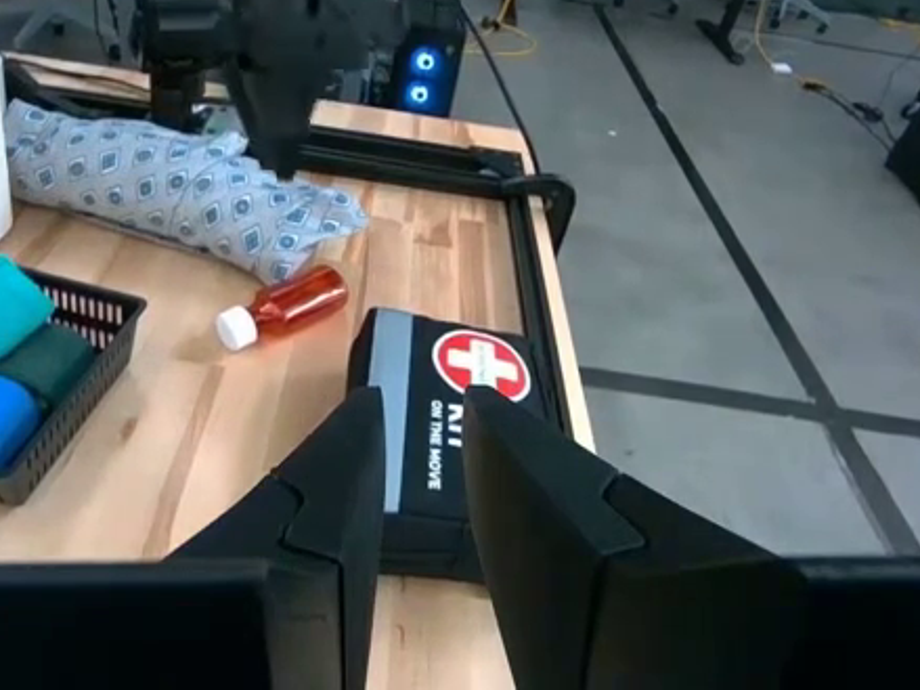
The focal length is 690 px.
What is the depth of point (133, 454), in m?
0.43
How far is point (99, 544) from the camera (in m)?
0.38
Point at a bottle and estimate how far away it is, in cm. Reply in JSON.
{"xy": [300, 300], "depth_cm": 52.7}
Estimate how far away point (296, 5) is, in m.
0.42
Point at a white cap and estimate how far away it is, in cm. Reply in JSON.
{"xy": [235, 324], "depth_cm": 49.6}
